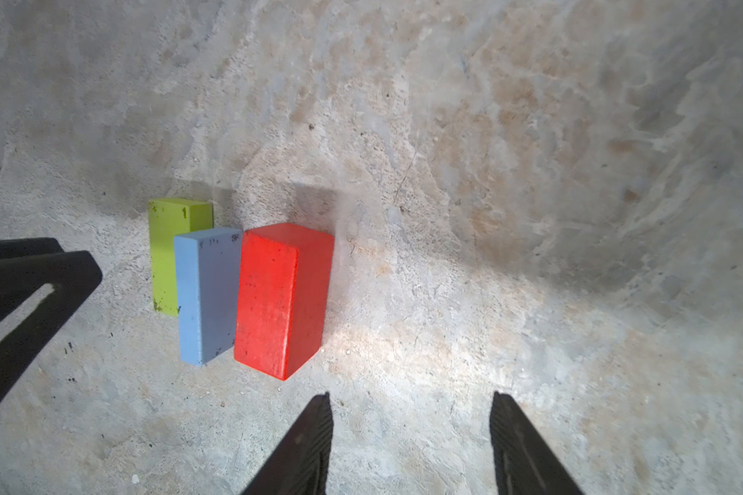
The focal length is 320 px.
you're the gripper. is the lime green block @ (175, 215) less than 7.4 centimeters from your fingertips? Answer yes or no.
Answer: No
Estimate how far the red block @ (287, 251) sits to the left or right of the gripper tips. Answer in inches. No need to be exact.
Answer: 2 inches to the left
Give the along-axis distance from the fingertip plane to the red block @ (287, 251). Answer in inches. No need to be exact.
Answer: Roughly 2 inches
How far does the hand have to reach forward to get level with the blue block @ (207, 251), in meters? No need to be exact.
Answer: Roughly 0.07 meters
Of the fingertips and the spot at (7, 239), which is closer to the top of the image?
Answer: The spot at (7, 239)
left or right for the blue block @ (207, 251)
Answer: Left
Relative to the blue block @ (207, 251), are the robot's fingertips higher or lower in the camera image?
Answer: Lower
